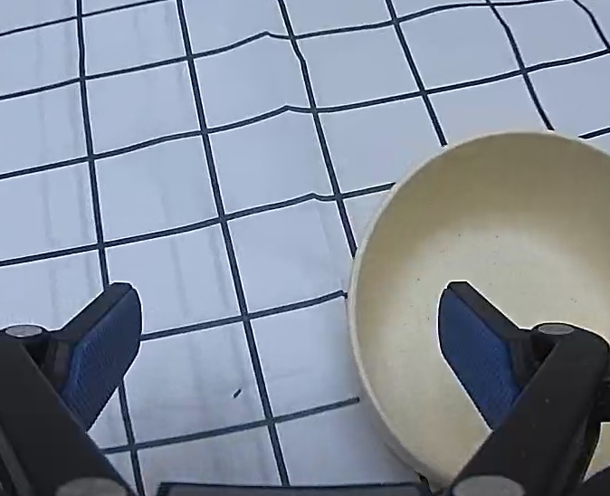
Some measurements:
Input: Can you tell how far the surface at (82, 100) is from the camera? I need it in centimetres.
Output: 27.2 centimeters
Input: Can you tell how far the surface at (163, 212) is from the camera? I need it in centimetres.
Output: 25.4 centimeters
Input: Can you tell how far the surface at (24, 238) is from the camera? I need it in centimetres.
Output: 24.8 centimeters
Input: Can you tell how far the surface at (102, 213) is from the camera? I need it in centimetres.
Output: 25.3 centimeters
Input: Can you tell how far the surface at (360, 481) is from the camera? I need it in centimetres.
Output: 21.8 centimeters
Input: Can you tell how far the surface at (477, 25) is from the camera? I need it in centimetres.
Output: 28.8 centimeters
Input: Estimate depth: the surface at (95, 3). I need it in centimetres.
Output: 29.3 centimeters
